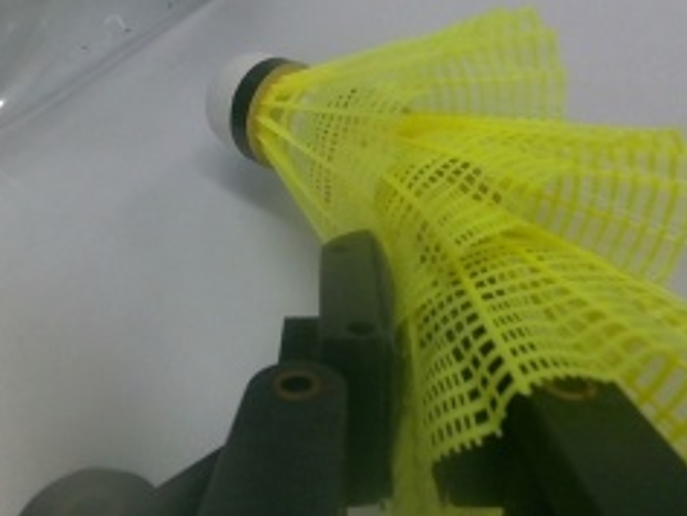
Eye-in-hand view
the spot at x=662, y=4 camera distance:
198 mm
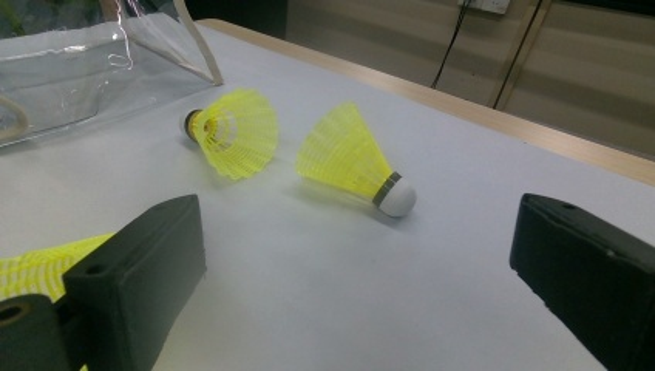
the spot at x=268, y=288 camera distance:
182 mm
